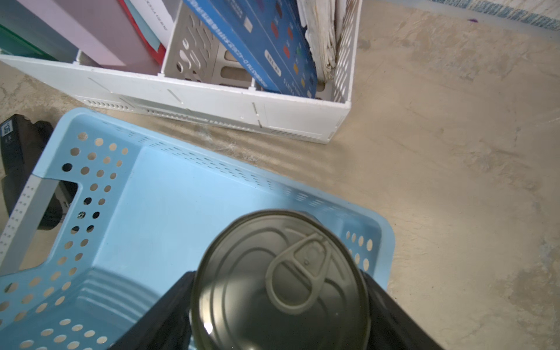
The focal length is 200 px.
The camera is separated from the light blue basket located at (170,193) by 25 cm.
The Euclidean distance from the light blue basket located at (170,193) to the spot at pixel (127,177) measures 6 cm.
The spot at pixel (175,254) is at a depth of 24 cm.
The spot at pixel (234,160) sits 16 cm from the camera.
